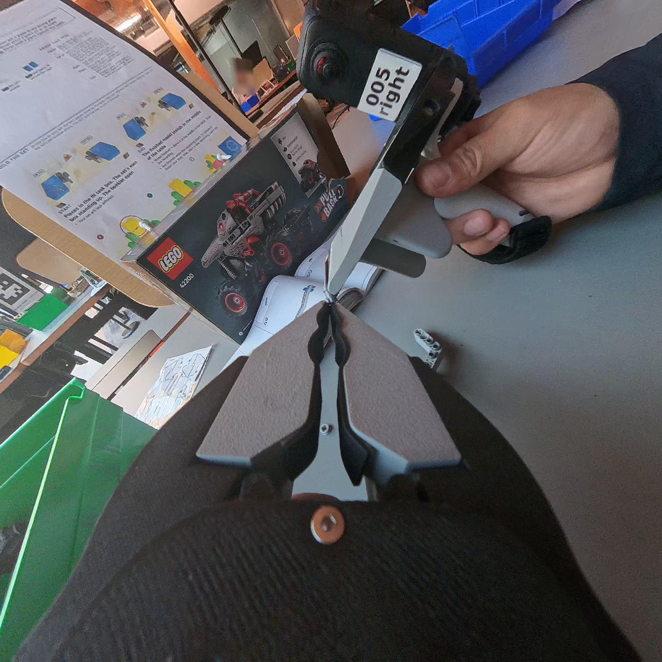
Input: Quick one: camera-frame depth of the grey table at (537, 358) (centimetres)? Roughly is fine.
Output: 17 cm.
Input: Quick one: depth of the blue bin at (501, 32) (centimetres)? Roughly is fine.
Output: 39 cm.
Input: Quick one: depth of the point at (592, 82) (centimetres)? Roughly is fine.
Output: 15 cm.
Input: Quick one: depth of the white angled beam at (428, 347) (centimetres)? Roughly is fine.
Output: 20 cm.
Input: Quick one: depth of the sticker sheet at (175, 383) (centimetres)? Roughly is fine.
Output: 37 cm.
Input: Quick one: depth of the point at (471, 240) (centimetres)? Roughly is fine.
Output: 19 cm.
